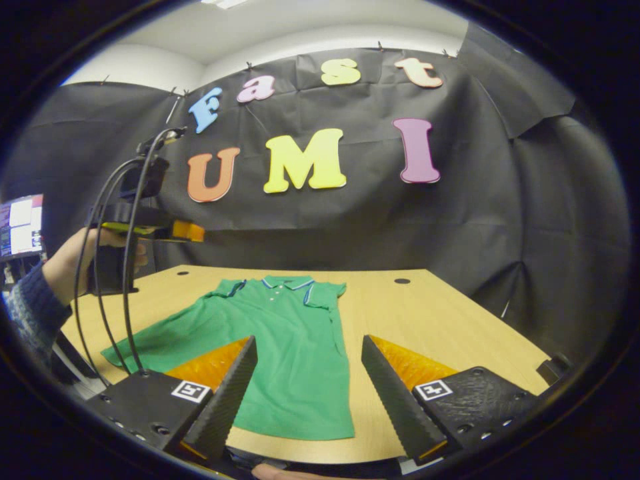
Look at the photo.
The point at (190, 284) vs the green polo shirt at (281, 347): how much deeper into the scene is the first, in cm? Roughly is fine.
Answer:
29 cm.
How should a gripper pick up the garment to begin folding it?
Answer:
Pinch an edge gently and lift slowly.
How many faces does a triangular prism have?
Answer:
Five faces.
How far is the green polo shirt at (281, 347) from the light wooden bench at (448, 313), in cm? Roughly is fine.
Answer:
36 cm.
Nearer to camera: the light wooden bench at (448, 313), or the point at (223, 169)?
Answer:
The light wooden bench at (448, 313).
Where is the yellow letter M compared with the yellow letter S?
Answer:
The yellow M is below the yellow S, slightly to its left.
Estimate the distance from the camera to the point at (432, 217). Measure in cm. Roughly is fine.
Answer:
72 cm.
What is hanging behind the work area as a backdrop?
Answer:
A black sheet with colourful letters on it hangs behind the work area.
